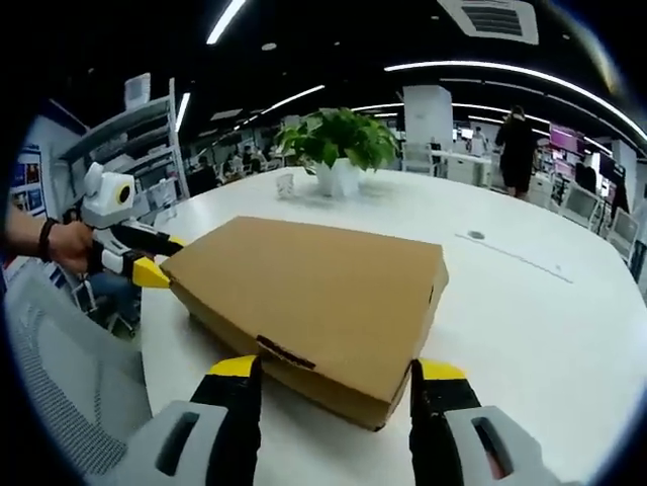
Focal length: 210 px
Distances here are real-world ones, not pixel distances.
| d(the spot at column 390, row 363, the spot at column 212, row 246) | 22.2 centimeters. |
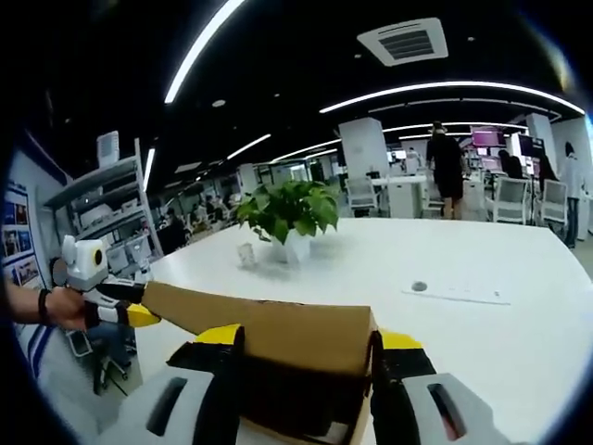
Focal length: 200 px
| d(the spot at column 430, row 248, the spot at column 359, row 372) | 63.8 centimeters. |
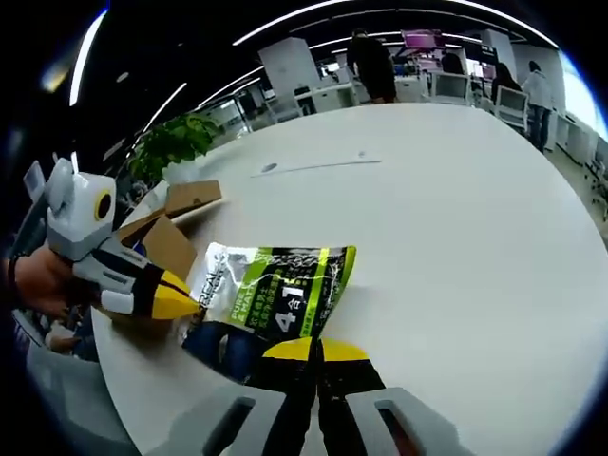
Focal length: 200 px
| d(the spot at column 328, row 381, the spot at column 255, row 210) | 29.6 centimeters. |
